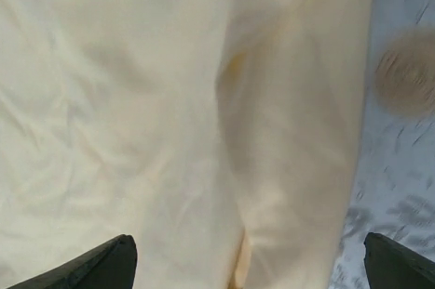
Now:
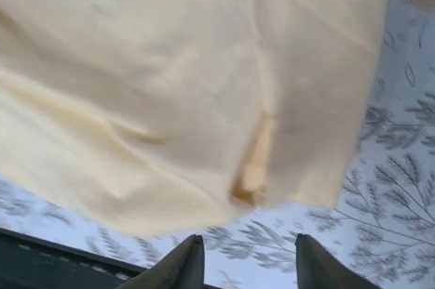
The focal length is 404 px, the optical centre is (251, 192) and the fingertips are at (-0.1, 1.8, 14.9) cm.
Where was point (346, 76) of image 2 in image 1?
[322, 197]
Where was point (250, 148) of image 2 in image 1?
[235, 257]
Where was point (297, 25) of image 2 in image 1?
[270, 143]
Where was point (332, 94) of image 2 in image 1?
[309, 213]
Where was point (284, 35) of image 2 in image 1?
[258, 153]
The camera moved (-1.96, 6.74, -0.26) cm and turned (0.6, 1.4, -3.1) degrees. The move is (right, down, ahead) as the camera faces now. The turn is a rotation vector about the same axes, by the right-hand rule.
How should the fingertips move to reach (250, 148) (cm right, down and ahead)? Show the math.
Match in image 1: (235, 257)
Lens distortion: small
Without the rotation = (235, 257) rotated by (-0.6, -1.4, 3.1) degrees = (221, 260)
Shift in y = 260 − 148 = 112 px
Pixels from centre = 260 − 192 = 68 px
Depth = (focal length × move down − pixels from centre × move ahead) / shift = (404 × 6.74 − 68 × (-0.26)) / 112 = (2722.96 − (-17.68)) / 112 = 2740.64 / 112 = 24.5 cm
Right of the camera = (x − centre x) × depth / focal length = (250 − 251) × 24.5 / 404 = -0.1 cm
Down from the camera = (y − centre y) × depth / focal length = (148 − 192) × 24.5 / 404 = -2.7 cm
From the fingertips = (right, down, depth) − fingertips = (-0.1, -2.7, 24.5) − (-0.1, 1.8, 14.9) = (0.0, -4.5, 9.6) cm
Between the fingers? no
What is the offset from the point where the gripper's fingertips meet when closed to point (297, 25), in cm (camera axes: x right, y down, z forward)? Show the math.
Match in image 1: (270, 143)
Lens distortion: small
Without the rotation = (270, 143) rotated by (-0.6, -1.4, 3.1) degrees = (263, 148)
Shift in y = 148 − 25 = 123 px
Pixels from centre = 148 − 192 = -44 px
Depth = (focal length × move down − pixels from centre × move ahead) / shift = (404 × 6.74 − (-44) × (-0.26)) / 123 = (2722.96 − 11.44) / 123 = 2711.52 / 123 = 22.0 cm
Right of the camera = (x − centre x) × depth / focal length = (297 − 251) × 22.0 / 404 = 2.5 cm
Down from the camera = (y − centre y) × depth / focal length = (25 − 192) × 22.0 / 404 = -9.1 cm
From the fingertips = (right, down, depth) − fingertips = (2.5, -9.1, 22.0) − (-0.1, 1.8, 14.9) = (2.6, -10.9, 7.1) cm
Between the fingers? no
